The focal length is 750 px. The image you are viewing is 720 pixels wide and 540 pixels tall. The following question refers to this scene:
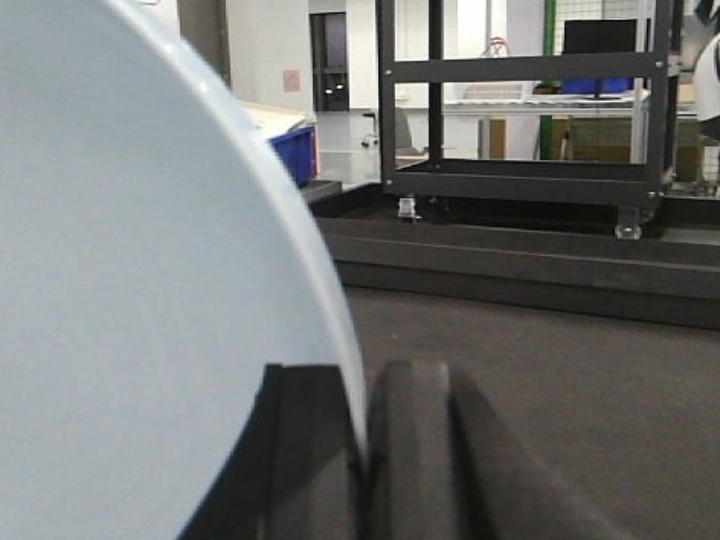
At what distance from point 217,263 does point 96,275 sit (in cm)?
2.6

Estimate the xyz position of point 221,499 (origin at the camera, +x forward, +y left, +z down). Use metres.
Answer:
(0.083, 0.015, 0.024)

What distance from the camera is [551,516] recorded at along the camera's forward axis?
0.079m

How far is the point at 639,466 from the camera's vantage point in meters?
0.688

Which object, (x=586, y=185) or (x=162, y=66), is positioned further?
(x=586, y=185)

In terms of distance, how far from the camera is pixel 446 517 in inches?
3.35

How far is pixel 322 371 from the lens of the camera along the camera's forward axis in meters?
0.108

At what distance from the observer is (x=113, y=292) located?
0.143m

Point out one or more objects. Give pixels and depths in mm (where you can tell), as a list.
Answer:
- black rack [527, 67]
- plate [55, 250]: 144 mm

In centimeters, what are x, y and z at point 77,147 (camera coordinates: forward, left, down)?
(13.6, 5.1, -2.2)

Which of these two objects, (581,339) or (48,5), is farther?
(581,339)

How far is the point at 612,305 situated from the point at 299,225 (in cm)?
98.5

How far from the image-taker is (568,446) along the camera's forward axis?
72.6 cm

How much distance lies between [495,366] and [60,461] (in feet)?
2.577

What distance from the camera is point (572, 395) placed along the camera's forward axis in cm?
82.3

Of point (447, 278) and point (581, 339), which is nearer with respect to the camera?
point (581, 339)

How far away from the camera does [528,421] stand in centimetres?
77.4

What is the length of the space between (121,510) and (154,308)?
0.135 feet
